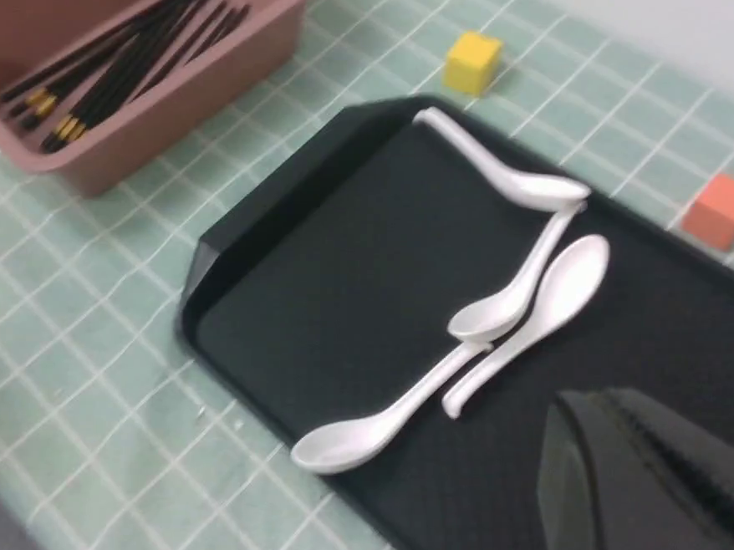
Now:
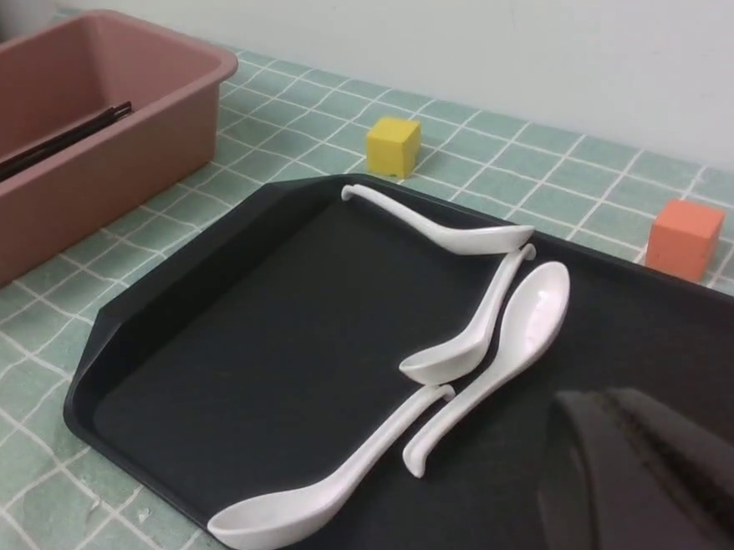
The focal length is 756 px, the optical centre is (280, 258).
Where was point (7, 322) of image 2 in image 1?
[117, 227]
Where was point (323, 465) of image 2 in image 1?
[379, 398]
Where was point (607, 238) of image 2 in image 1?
[653, 194]
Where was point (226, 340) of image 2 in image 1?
[304, 270]
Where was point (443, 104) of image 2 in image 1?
[527, 1]
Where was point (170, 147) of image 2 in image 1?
[255, 53]
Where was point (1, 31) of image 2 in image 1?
out of view
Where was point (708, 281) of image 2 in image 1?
[731, 253]
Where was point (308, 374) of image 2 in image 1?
[372, 312]
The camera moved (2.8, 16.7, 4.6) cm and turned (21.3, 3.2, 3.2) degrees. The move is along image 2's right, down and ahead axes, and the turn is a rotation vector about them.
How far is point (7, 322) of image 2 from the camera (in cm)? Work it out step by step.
Same point in image 1: (117, 227)
Lens distortion: small
With the camera's turn undone = (117, 227) rotated by (-21.3, -3.2, -3.2) degrees = (67, 531)
Shift in y = 531 - 322 = 209 px
Pixels from centre = 531 - 258 = 273 px
Depth = (focal length * move down - pixels from centre * move ahead) / shift = (756 * 16.7 - 273 * 4.6) / 209 = (12625.2 - 1255.8) / 209 = 11369.4 / 209 = 54.4 cm
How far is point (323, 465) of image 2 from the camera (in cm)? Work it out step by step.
Same point in image 1: (379, 398)
Lens distortion: small
With the camera's turn undone = (379, 398) rotated by (-21.3, -3.2, -3.2) degrees = (365, 718)
Shift in y = 718 - 465 = 253 px
Pixels from centre = 718 - 258 = 460 px
Depth = (focal length * move down - pixels from centre * move ahead) / shift = (756 * 16.7 - 460 * 4.6) / 253 = (12625.2 - 2116) / 253 = 10509.2 / 253 = 41.5 cm
